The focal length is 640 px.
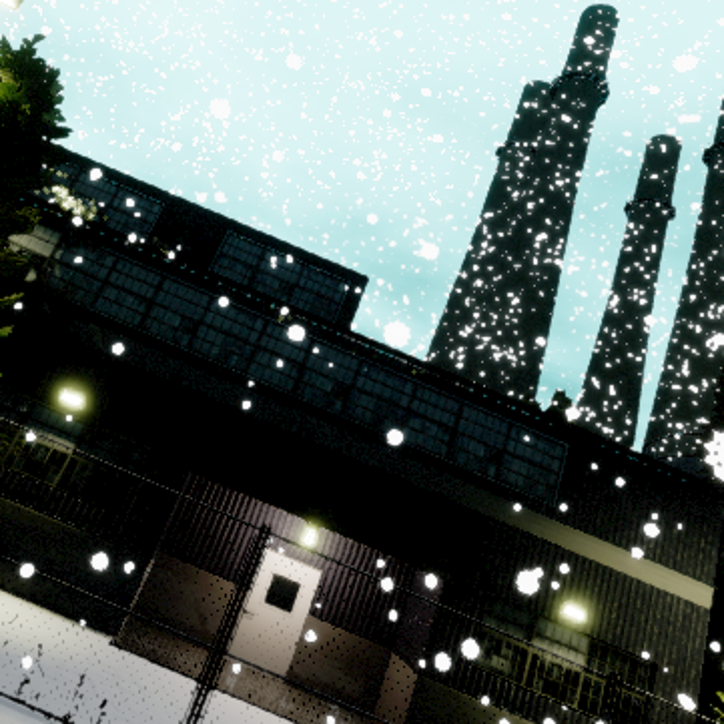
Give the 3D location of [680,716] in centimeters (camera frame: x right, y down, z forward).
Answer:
(664, 732, 1572)

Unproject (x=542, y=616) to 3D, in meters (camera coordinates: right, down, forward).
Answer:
(3.80, 5.36, 15.47)

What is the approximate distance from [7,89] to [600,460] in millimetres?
15078

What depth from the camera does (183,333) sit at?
14.8 metres

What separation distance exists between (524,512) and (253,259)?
9.80m

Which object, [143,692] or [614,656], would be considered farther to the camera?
[614,656]

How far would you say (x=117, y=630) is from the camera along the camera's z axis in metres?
13.4

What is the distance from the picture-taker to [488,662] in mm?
15118

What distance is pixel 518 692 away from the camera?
1501 cm

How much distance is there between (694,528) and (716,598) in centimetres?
1122

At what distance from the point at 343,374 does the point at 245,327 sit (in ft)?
8.48

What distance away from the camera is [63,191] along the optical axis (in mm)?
17647

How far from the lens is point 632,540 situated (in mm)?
16206

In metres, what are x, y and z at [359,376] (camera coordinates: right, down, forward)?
(-0.14, 0.21, 15.58)

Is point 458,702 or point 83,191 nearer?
point 458,702

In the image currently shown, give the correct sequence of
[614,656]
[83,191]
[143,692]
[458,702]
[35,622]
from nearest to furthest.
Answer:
[143,692] → [35,622] → [458,702] → [614,656] → [83,191]

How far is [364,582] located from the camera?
54.6 ft

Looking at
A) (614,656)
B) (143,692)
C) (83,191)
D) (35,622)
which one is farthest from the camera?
(83,191)

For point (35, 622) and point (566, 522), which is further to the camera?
point (566, 522)

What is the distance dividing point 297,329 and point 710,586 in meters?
15.9

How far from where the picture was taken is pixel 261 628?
52.4 ft

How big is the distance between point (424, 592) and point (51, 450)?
29.5ft

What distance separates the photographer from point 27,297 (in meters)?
14.0
